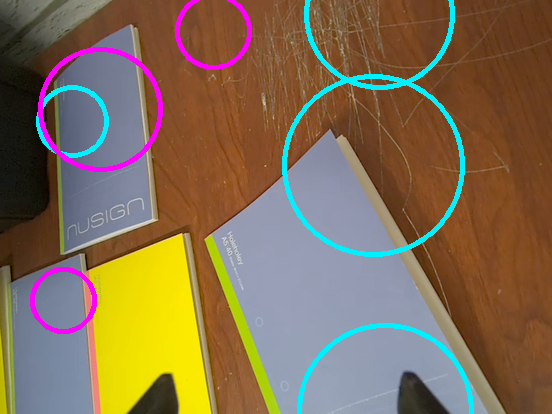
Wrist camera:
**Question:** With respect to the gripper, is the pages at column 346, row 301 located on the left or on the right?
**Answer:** Right.

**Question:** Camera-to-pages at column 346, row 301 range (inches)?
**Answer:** Roughly 10 inches.

